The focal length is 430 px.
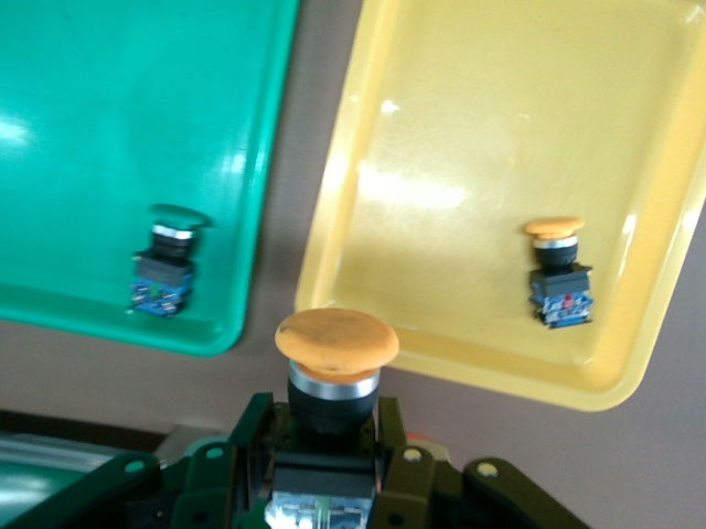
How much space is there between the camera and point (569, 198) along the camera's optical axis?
32.6 cm

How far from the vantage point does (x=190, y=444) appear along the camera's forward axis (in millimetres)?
322

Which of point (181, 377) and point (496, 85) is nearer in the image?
point (496, 85)

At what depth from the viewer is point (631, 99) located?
31.6 cm

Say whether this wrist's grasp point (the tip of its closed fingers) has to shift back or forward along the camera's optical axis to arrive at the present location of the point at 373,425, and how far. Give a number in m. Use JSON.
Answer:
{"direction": "back", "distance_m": 0.022}

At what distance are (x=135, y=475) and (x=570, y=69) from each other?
358mm

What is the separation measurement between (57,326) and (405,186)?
0.279 metres

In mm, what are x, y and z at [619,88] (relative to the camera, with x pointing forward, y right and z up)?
(315, 196, 133)

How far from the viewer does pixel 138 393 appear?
34.5 centimetres

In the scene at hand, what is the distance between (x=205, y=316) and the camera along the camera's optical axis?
0.335 metres

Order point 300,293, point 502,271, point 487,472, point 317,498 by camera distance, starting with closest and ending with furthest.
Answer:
point 487,472, point 317,498, point 300,293, point 502,271

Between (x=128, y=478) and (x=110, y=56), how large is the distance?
0.318 m

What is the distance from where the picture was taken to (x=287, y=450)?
12.9cm

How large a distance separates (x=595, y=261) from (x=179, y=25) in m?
0.361

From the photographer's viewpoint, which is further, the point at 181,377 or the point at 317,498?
the point at 181,377

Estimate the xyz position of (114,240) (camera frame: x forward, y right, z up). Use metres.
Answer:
(0.328, -0.187, 0.020)

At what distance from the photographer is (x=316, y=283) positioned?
30.9cm

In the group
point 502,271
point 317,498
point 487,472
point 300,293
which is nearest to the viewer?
point 487,472

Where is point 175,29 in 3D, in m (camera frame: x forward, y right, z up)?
(0.309, -0.132, 0.174)

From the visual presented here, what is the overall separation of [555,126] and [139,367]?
37.6 cm

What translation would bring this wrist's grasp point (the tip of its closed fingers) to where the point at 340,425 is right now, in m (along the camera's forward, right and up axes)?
(-0.034, 0.006, 0.011)

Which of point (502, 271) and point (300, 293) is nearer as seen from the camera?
point (300, 293)

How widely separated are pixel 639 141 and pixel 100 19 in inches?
16.12

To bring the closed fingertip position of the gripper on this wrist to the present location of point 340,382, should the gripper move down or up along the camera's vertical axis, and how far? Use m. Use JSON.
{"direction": "up", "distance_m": 0.025}

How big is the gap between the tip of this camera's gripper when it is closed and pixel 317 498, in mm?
34

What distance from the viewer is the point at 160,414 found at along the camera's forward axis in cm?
34.7

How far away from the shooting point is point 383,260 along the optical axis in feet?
1.089
